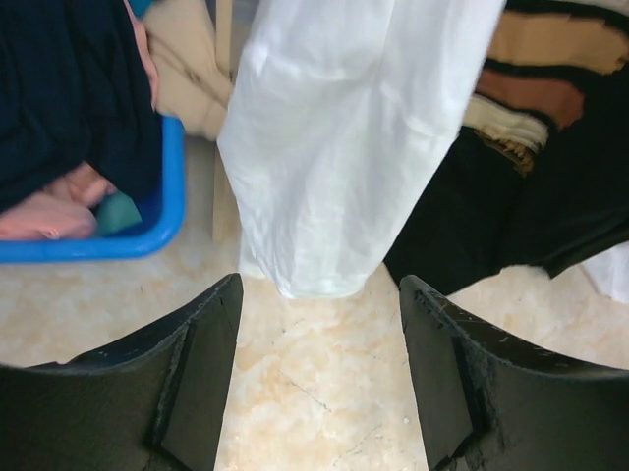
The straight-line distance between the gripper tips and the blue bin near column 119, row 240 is 230mm.
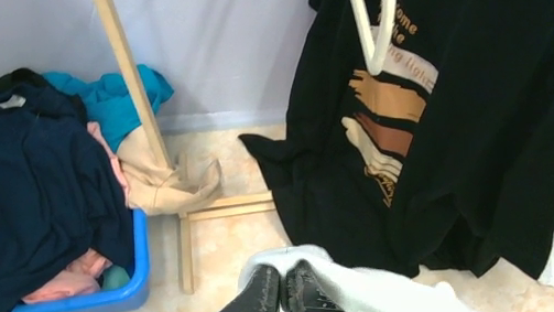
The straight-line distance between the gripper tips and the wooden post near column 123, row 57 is 373mm.
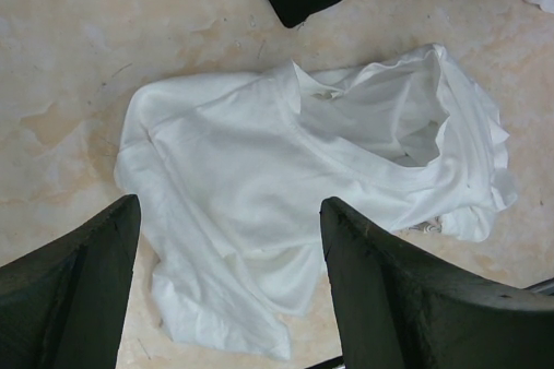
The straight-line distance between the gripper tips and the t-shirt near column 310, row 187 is 180mm.
